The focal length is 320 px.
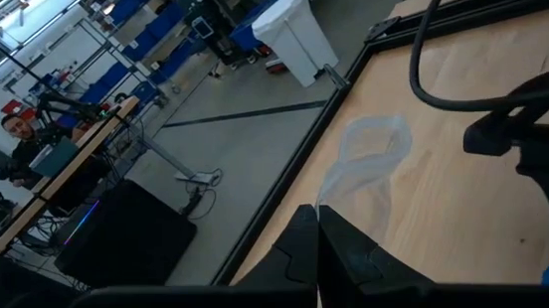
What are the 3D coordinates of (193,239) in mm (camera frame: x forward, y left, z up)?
(2156, 543, -578)

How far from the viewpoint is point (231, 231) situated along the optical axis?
1.956 metres

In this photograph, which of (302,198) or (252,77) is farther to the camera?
(252,77)

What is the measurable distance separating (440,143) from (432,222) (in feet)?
0.372

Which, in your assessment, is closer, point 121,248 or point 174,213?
point 121,248

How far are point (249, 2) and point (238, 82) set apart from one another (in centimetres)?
84.9

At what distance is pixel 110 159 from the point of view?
2.441 m

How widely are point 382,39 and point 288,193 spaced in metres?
0.360

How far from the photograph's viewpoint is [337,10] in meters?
3.280

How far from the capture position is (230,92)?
369.1 centimetres

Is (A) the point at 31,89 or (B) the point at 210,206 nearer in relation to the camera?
(B) the point at 210,206

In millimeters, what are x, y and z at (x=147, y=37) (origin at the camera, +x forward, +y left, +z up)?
(4844, 1863, 1716)

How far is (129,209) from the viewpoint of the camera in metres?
1.941

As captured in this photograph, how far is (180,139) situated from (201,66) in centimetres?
171.1

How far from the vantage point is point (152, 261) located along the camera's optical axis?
1.989 m

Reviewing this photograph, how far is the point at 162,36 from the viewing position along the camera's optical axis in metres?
4.910

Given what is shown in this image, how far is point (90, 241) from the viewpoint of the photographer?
1772 mm

